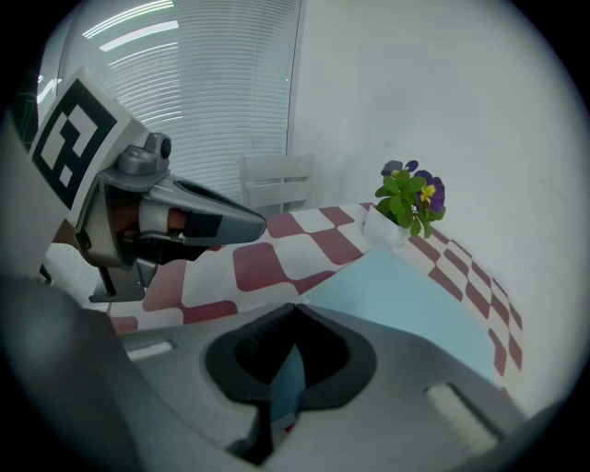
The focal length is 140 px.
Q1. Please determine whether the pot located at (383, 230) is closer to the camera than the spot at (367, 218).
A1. Yes.

